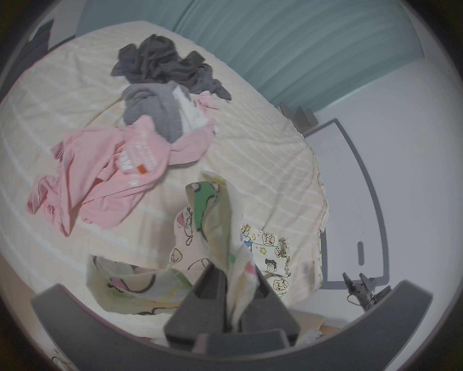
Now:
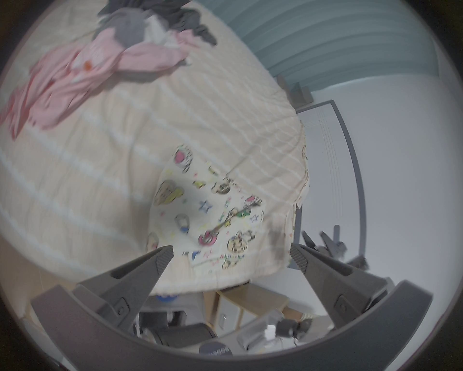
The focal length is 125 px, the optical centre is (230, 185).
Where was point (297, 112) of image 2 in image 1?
[306, 139]
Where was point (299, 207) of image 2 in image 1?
[322, 231]
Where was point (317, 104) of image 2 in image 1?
[322, 126]
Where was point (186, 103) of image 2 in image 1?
[225, 178]
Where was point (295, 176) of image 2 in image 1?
[315, 209]
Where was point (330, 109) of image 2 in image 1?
[335, 128]
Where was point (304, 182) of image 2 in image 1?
[324, 210]
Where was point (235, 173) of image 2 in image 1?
[269, 225]
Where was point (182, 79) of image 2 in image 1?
[215, 153]
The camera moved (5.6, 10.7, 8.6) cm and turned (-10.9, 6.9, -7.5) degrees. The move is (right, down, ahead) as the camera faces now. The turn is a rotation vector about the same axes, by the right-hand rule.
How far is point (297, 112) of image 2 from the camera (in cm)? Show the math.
In image 1: (306, 139)
Lens distortion: too large to triangulate
Depth by eye ≈ 113.2 cm
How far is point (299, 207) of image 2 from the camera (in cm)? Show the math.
In image 1: (322, 231)
Lens distortion: too large to triangulate
Depth by eye ≈ 80.3 cm
